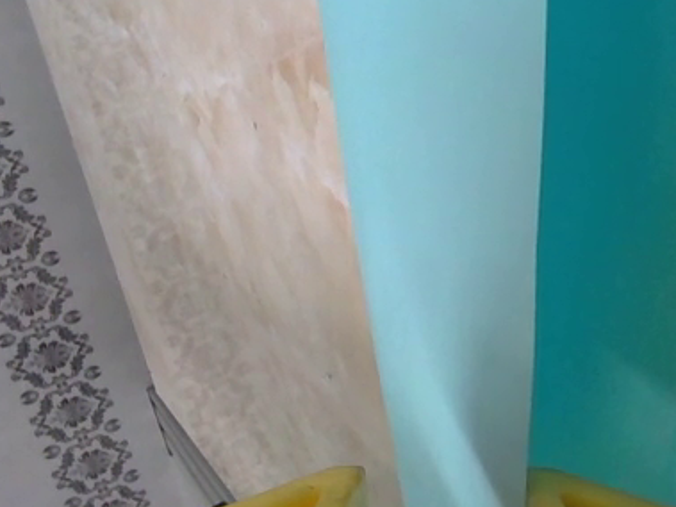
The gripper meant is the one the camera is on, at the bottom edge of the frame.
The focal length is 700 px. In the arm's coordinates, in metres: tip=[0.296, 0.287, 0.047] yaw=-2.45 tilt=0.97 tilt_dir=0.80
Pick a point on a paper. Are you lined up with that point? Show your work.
Paper: pixel (641, 190)
Going straight down, the gripper lands at: (610, 403)
Offset right in the image ≈ -0.003 m
Offset up in the image ≈ 0.035 m
Image right, in the arm's axes = (cos(yaw), sin(yaw)) = (cos(-2.45), sin(-2.45)) = (-0.770, -0.638)
Image up, in the arm's axes = (-sin(yaw), cos(yaw)) = (0.638, -0.770)
Move = offset right × image right + offset up × image up = -0.003 × (-0.770, -0.638) + 0.035 × (0.638, -0.770) = (0.025, -0.025) m
Target = tip + move = (0.296, 0.287) + (0.025, -0.025) = (0.321, 0.262) m
Distance to move = √(0.025² + (-0.025)²) = 0.035 m
Lined up (within 0.02 m)? 0.035 ≥ 0.02, so no
